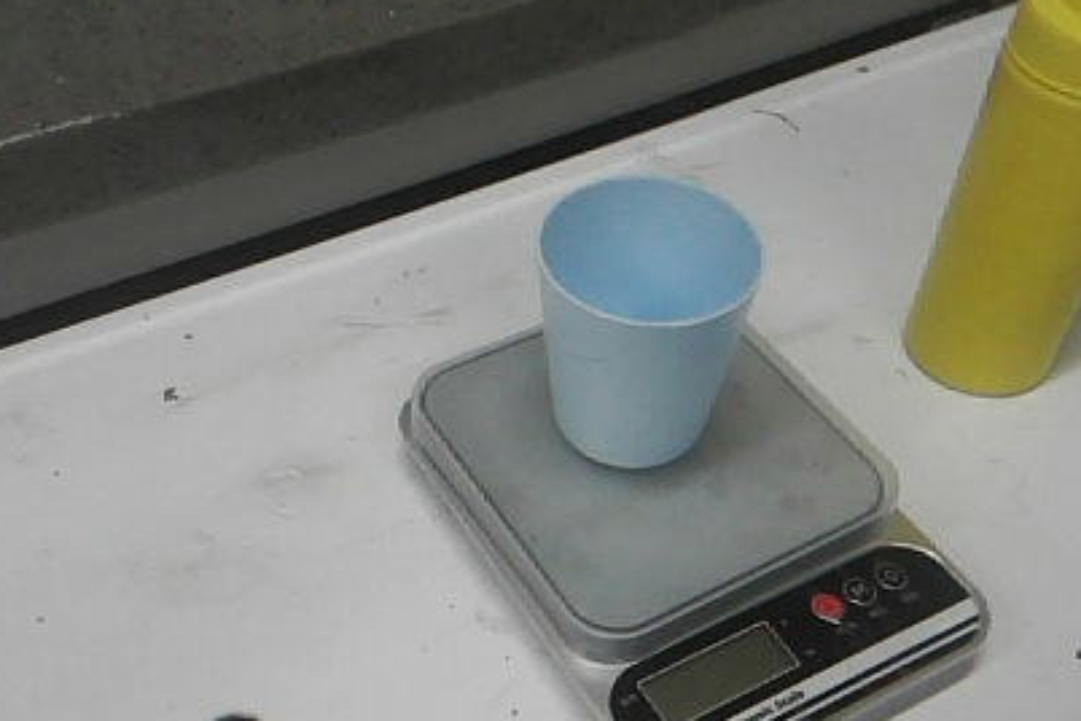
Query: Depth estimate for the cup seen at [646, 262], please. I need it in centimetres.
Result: Roughly 47 centimetres from the viewpoint.
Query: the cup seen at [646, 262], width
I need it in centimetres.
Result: 6 centimetres, roughly.
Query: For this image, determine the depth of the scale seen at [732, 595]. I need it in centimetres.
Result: Depth: 45 centimetres.
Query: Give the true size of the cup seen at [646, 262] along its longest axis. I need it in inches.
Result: 4 inches or so.
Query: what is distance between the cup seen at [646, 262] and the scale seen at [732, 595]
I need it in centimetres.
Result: I'd say 12 centimetres.
